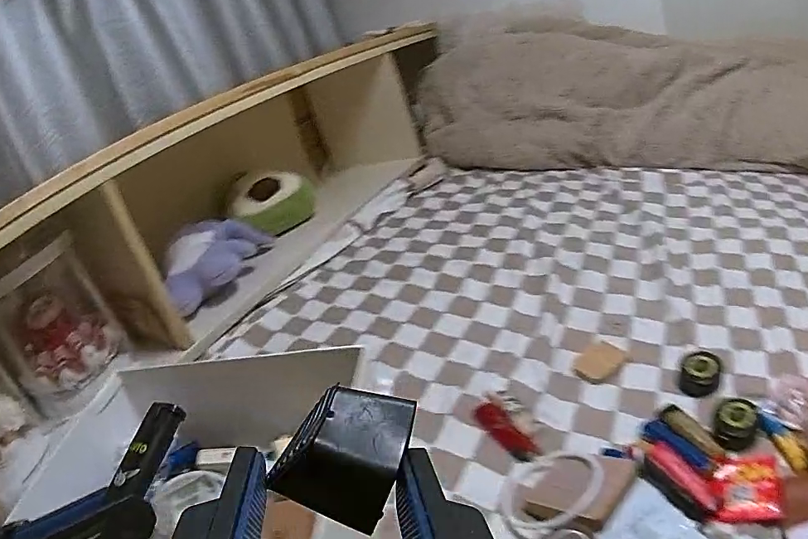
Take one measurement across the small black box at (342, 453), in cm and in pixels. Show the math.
Physical size ~ 3.1 cm
Endpoints: (316, 512), (371, 392)
Apparent size = sqrt((371 - 316)**2 + (512 - 392)**2) = 132 px
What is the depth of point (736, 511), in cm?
27.2
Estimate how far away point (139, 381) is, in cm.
47.8
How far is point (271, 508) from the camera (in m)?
0.37
